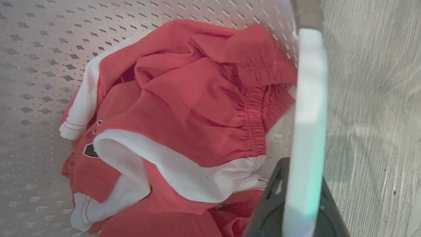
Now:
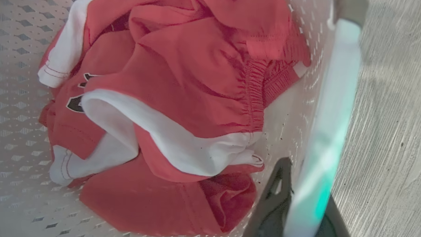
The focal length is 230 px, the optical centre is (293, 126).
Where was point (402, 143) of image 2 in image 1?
[394, 192]
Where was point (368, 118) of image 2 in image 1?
[356, 169]
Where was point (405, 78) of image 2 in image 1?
[384, 126]
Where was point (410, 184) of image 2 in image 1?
[413, 234]
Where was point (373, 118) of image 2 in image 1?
[360, 169]
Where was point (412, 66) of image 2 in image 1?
[389, 115]
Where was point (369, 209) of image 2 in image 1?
out of view
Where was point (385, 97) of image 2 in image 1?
[368, 147]
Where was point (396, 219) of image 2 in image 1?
out of view
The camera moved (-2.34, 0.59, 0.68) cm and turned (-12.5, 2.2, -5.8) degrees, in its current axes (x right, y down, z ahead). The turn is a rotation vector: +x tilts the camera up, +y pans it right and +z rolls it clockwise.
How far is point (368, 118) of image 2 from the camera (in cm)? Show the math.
Same point in image 1: (356, 169)
Lens distortion: small
Without the rotation = (356, 169) rotated by (12.5, -2.2, 5.8) degrees = (343, 124)
Parallax in x = 343 - 368 = -25 px
Pixels from centre = 343 - 293 = 50 px
Depth = (focal length × move right - pixels from centre × move ahead) / parallax = (230 × (-2.34) - 50 × 0.68) / (-25) = (-538.2 - 34) / (-25) = -572.2 / (-25) = 22.9 cm
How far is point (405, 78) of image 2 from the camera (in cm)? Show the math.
Same point in image 1: (384, 126)
Lens distortion: small
Without the rotation = (384, 126) rotated by (12.5, -2.2, 5.8) degrees = (378, 84)
Parallax in x = 378 - 405 = -27 px
Pixels from centre = 378 - 293 = 85 px
Depth = (focal length × move right - pixels from centre × move ahead) / parallax = (230 × (-2.34) - 85 × 0.68) / (-27) = (-538.2 - 57.8) / (-27) = -596 / (-27) = 22.1 cm
